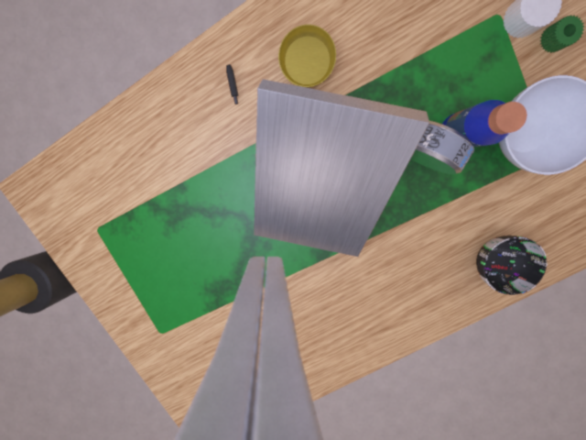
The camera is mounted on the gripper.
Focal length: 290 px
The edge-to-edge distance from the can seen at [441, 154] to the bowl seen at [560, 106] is 4.0 cm.
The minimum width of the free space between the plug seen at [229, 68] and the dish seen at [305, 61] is 6.5 cm.
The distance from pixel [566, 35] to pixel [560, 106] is 8.7 cm.
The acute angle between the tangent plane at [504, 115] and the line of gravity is 90°.
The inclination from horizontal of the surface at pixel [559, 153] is 55°.
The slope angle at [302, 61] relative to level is 0°.
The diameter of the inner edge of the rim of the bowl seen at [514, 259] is 7.8 cm.
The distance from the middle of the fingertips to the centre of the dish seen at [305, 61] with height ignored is 18.3 cm.
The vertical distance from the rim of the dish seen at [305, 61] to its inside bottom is 1.6 cm.
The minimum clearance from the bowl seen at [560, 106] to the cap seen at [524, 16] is 6.5 cm.
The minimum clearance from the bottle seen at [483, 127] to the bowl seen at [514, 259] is 12.8 cm.
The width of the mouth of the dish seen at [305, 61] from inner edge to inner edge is 7.3 cm.
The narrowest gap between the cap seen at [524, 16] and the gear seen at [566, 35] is 0.9 cm.
